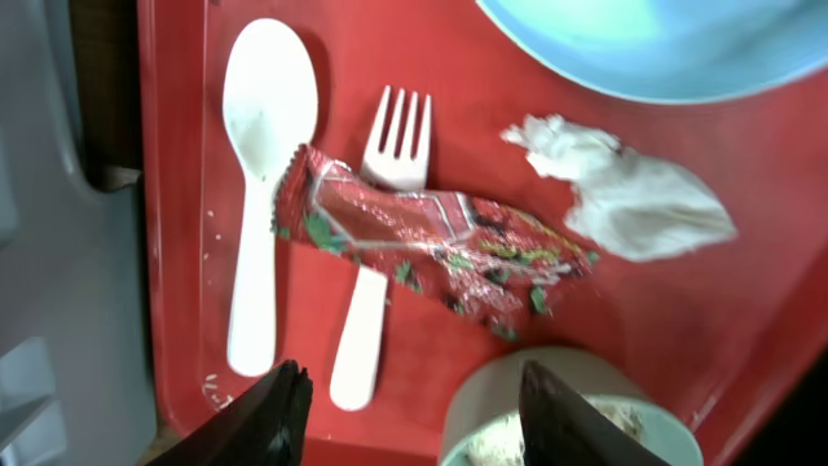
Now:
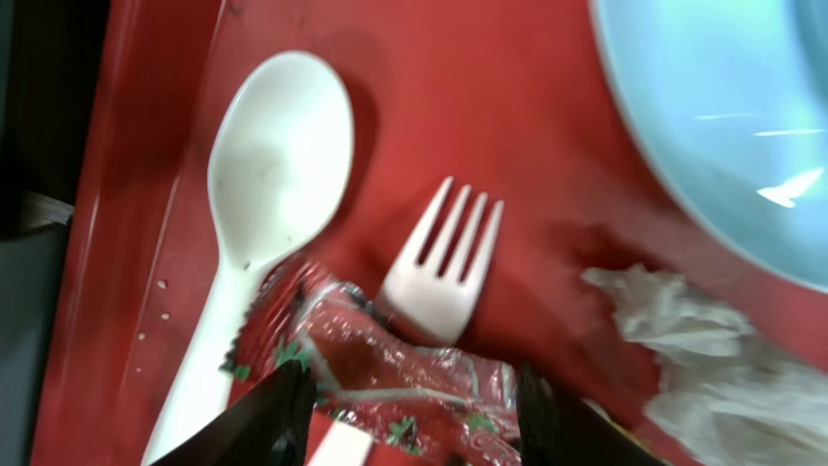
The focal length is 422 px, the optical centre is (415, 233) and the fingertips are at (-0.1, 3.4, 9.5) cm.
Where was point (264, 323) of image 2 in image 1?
[290, 200]
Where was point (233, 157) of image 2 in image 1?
[237, 103]
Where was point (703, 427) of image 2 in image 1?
[603, 223]
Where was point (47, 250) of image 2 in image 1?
[130, 200]
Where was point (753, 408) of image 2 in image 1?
[629, 200]
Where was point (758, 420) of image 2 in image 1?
[634, 207]
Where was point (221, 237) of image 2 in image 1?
[242, 161]
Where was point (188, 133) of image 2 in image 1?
[203, 96]
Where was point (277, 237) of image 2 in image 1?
[280, 153]
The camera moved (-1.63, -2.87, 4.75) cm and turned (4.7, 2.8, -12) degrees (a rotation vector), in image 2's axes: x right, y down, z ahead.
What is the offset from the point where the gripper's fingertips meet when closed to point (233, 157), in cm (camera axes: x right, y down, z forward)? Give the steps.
In image 1: (237, 103)
Lens distortion: small
Without the rotation = (237, 103) rotated by (-4.7, -2.8, 12) degrees = (245, 102)
Parallax in y = 102 - 157 = -55 px
Pixels from centre = 102 - 233 = -131 px
Depth = (focal length × move down - pixels from centre × move ahead) / parallax = (422 × (-2.87) - (-131) × 4.75) / (-55) = (-1211.14 - (-622.25)) / (-55) = -588.89 / (-55) = 10.7 cm
Right of the camera = (x - centre x) × depth / focal length = (233 - 415) × 10.7 / 422 = -4.6 cm
Down from the camera = (y - centre y) × depth / focal length = (157 - 233) × 10.7 / 422 = -1.9 cm
From the fingertips = (right, down, depth) - fingertips = (-4.6, -1.9, 10.7) - (-0.1, 3.4, 9.5) = (-4.5, -5.3, 1.2) cm
If I closed now, would that point be between the fingertips? no
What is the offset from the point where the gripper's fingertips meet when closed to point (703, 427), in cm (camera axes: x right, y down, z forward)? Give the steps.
In image 1: (603, 223)
Lens distortion: small
Without the rotation = (603, 223) rotated by (-4.7, -2.8, 12) degrees = (574, 294)
Parallax in y = 294 - 427 = -133 px
Pixels from centre = 294 - 233 = 61 px
Depth = (focal length × move down - pixels from centre × move ahead) / parallax = (422 × (-2.87) - 61 × 4.75) / (-133) = (-1211.14 - 289.75) / (-133) = -1500.89 / (-133) = 11.3 cm
Right of the camera = (x - centre x) × depth / focal length = (703 - 415) × 11.3 / 422 = 7.7 cm
Down from the camera = (y - centre y) × depth / focal length = (427 - 233) × 11.3 / 422 = 5.2 cm
From the fingertips = (right, down, depth) - fingertips = (7.7, 5.2, 11.3) - (-0.1, 3.4, 9.5) = (7.8, 1.8, 1.8) cm
If I closed now, would that point be between the fingertips? no
